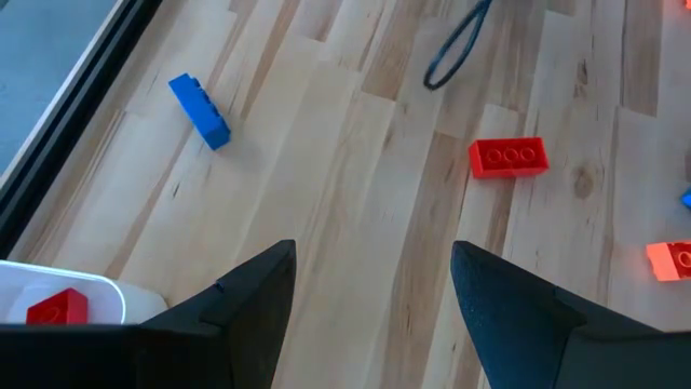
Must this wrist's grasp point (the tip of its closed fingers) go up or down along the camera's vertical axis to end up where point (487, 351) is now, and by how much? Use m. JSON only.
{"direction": "down", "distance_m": 0.019}

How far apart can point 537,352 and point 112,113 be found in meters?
0.392

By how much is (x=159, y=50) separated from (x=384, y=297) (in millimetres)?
333

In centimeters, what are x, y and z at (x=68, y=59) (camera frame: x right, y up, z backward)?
(-108.0, 53.2, -133.7)

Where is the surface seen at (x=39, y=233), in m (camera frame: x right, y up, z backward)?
(-0.268, -0.032, -0.300)

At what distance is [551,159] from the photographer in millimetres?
343

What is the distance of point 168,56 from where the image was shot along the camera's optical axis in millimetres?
356

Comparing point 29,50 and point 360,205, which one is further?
point 29,50

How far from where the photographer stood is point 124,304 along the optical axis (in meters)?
0.214

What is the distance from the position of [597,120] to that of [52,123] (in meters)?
0.526

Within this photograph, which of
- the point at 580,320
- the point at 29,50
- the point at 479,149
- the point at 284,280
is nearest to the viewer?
the point at 580,320

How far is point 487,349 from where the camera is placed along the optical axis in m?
0.086

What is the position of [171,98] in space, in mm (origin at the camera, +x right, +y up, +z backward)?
(-174, 97, -343)

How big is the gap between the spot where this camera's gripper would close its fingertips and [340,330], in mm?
206

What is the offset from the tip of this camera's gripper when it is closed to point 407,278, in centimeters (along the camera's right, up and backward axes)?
(4.2, -5.2, -19.8)

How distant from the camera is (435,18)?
0.385 meters

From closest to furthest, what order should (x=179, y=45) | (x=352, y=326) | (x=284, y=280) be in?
1. (x=284, y=280)
2. (x=352, y=326)
3. (x=179, y=45)

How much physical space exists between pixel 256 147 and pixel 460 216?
0.202 metres

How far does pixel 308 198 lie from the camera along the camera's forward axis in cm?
32.2

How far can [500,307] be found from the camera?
0.079 metres

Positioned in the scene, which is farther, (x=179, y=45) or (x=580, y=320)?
(x=179, y=45)

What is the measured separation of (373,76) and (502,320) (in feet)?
1.053

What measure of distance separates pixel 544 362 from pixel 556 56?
411 mm

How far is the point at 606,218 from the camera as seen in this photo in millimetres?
329

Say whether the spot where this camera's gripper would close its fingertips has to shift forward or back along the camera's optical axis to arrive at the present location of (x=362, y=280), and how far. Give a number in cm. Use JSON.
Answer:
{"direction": "forward", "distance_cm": 19.6}

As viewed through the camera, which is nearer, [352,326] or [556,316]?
[556,316]

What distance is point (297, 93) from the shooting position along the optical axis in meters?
0.351
